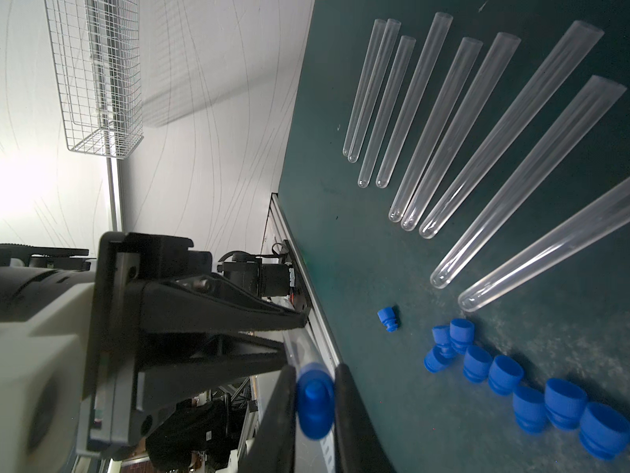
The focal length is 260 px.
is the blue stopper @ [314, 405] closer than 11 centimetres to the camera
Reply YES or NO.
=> YES
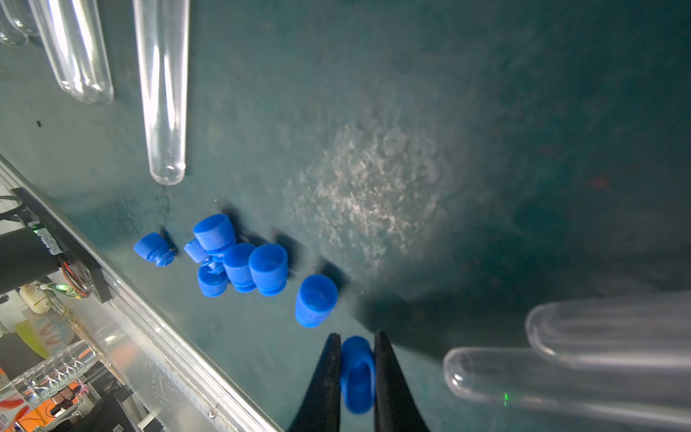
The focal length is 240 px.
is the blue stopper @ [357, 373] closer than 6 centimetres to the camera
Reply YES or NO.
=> NO
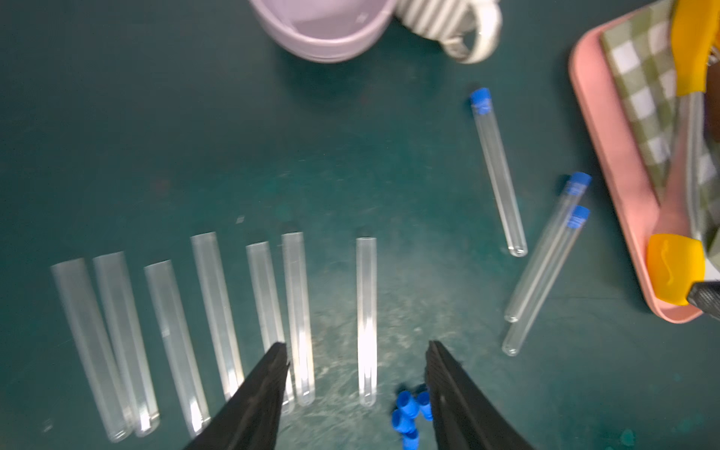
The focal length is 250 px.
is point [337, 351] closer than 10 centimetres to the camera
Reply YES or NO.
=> NO
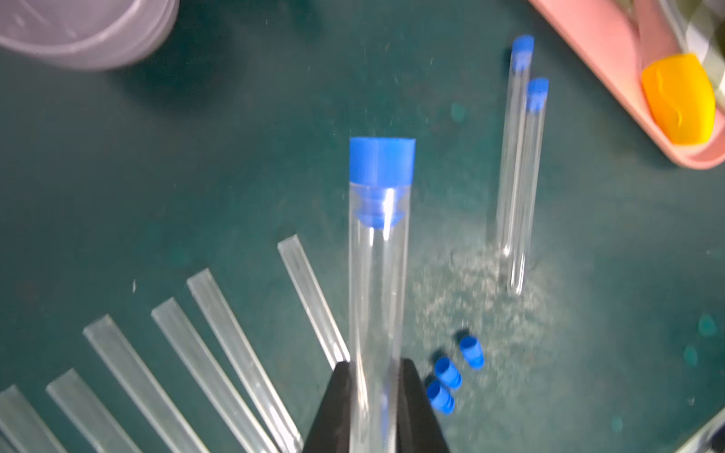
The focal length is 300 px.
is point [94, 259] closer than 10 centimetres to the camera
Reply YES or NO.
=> NO
